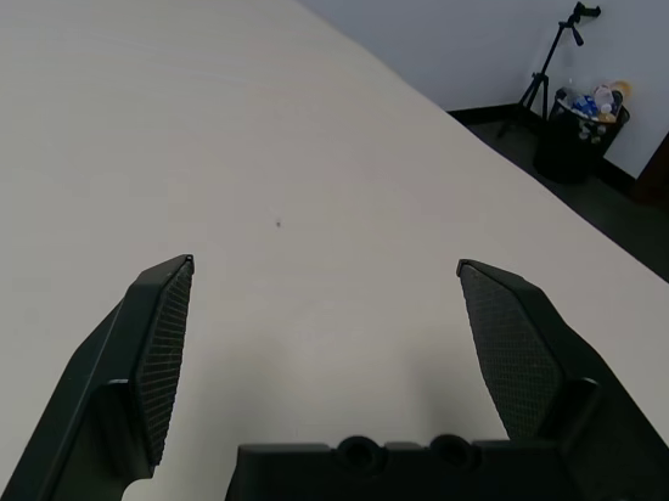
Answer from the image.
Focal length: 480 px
Can you estimate how far the point at x=364, y=431 is from the point at x=86, y=325 (inches)? Number only.

4.9

Out of the point at x=172, y=465 and the point at x=661, y=488, which is closer in?

point at x=661, y=488

Which is nearer to us in this shot, the point at x=86, y=325 or the point at x=134, y=414?

point at x=134, y=414

Give me the depth of the point at x=91, y=377. Use inches. Number only.

3.3

The point at x=110, y=375 or the point at x=364, y=431, which one's closer?

point at x=110, y=375

How far would I have to move to get from the point at x=91, y=377 to the point at x=661, y=488 in a straight line (inches)? Number only.

3.6

